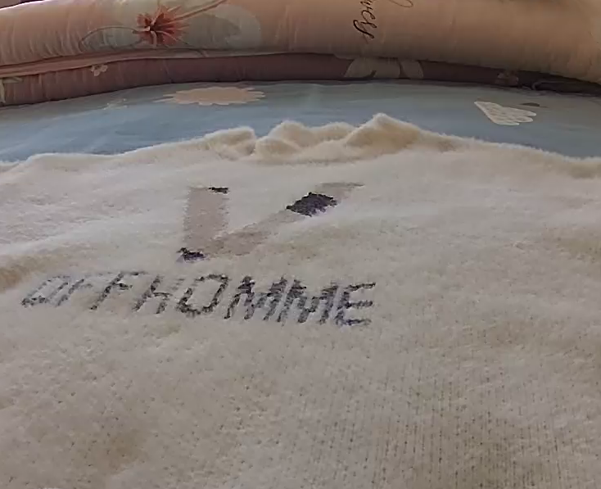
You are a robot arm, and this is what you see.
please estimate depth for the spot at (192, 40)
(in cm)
93.4 cm.
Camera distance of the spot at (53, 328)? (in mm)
227 mm.
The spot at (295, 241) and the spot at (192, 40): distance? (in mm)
742 mm.
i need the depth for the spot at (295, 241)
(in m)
0.289 m.
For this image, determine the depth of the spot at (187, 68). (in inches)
38.1 in.
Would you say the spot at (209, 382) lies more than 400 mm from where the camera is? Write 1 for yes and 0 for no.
0
